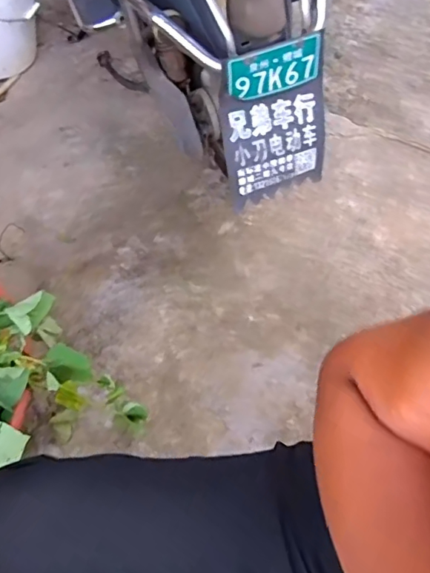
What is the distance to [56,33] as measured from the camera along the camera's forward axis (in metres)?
1.51

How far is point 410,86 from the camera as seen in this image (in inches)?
60.79

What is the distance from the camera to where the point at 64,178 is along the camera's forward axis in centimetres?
127.4

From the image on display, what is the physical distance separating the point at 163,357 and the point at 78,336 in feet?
0.59

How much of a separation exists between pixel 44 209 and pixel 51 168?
14.4 centimetres

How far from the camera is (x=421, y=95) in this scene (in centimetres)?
151.8

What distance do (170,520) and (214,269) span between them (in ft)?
2.46

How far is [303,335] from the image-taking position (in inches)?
44.49

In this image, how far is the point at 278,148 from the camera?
3.034 feet

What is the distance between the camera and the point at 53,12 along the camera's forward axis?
158.7cm

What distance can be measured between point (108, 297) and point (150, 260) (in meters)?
0.13

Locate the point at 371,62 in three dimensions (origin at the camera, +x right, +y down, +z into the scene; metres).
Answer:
(0.505, -0.722, 1.593)

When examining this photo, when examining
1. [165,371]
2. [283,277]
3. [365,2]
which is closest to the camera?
[165,371]

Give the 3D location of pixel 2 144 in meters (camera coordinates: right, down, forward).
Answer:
(-0.580, -0.387, 1.329)

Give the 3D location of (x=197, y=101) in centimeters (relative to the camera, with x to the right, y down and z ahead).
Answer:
(-4.0, -42.1, 111.8)

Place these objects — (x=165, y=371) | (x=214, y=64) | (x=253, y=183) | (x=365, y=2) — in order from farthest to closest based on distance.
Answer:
(x=365, y=2) → (x=165, y=371) → (x=253, y=183) → (x=214, y=64)

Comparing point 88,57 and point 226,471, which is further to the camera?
point 88,57

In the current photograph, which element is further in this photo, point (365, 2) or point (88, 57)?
point (365, 2)

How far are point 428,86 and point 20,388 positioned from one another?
4.726ft

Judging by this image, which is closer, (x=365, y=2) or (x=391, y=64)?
(x=391, y=64)

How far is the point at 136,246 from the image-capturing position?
1193mm

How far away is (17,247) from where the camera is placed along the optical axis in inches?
46.04

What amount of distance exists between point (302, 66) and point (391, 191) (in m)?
0.62
